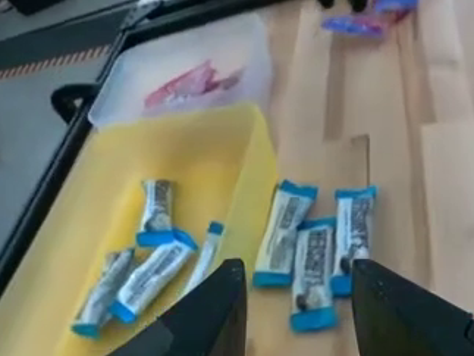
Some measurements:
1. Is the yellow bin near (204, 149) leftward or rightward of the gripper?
left
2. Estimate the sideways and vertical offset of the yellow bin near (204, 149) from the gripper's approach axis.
2.4 in to the left, 2.3 in down.
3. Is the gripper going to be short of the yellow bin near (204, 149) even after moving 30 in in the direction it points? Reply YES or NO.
NO.
